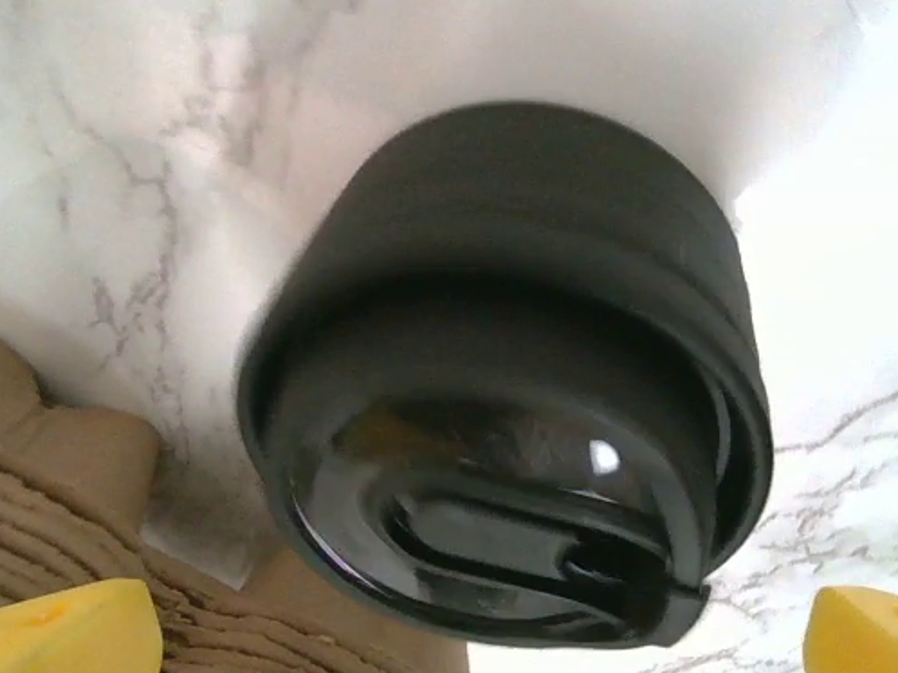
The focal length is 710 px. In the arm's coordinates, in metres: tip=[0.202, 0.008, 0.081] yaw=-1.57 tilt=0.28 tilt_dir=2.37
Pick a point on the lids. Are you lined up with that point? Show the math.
Lids: pixel (505, 394)
Where the gripper would land: (500, 529)
Gap right in the image ≈ 0.000 m
Gap up in the image ≈ 0.025 m
Image right, in the arm's axes = (cos(yaw), sin(yaw)) = (cos(-1.57), sin(-1.57)) = (0.001, -1.000)
Image up, in the arm's axes = (-sin(yaw), cos(yaw)) = (1.000, 0.001)
Move = gap right · image right + gap up · image up = 0.000 · (0.001, -1.000) + 0.025 · (1.000, 0.001) = (0.025, 0.000) m
Target = tip + move = (0.202, 0.008) + (0.025, 0.000) = (0.227, 0.008) m
Distance to move = √(0.025² + 0.000²) = 0.025 m
Lined up (within 0.02 m)? 0.025 ≥ 0.02, so no
